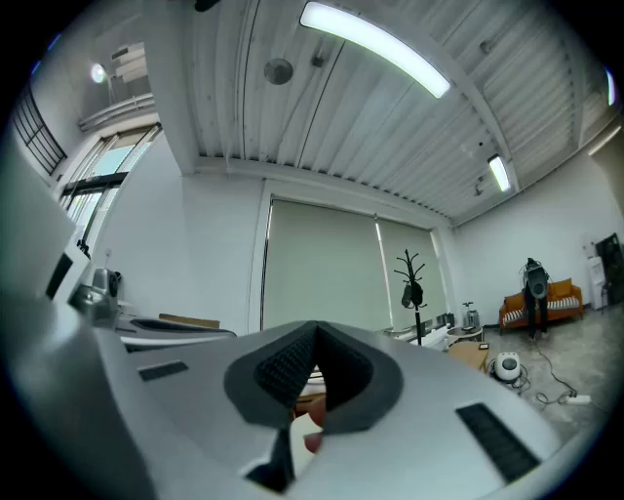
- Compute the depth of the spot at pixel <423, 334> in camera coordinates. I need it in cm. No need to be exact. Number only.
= 207
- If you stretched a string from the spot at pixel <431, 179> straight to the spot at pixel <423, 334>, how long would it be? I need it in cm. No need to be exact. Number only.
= 266
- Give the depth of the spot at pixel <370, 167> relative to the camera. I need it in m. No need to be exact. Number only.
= 1.87
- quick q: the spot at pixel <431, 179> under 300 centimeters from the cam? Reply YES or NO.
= YES.
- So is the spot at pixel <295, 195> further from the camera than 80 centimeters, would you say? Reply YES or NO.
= YES.
